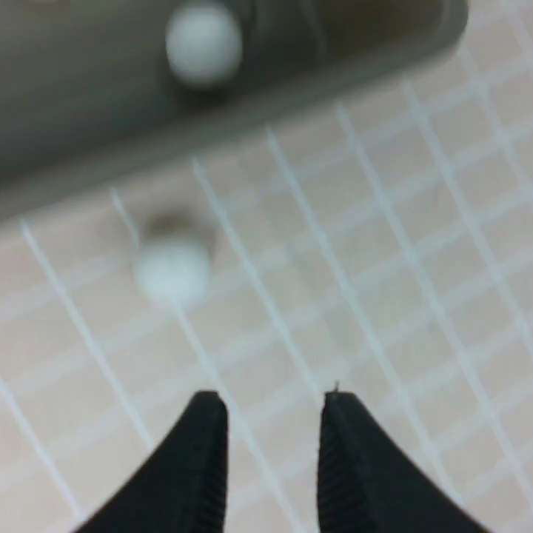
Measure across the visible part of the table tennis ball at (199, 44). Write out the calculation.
Actual span ≈ 3.9 cm
Edge pixels: (166, 44), (243, 44)
Apparent span = 243 − 166 = 77 px
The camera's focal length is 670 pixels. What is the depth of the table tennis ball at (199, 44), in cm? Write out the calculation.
Distance = focal length × actual span ÷ apparent span = 670 × 3.9 ÷ 77 = 33.9 cm
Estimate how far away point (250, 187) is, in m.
0.376
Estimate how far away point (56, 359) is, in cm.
34.1
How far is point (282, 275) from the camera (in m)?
0.380
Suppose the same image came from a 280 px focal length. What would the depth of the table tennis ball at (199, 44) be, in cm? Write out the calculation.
Distance = focal length × actual span ÷ apparent span = 280 × 3.9 ÷ 77 = 14.2 cm
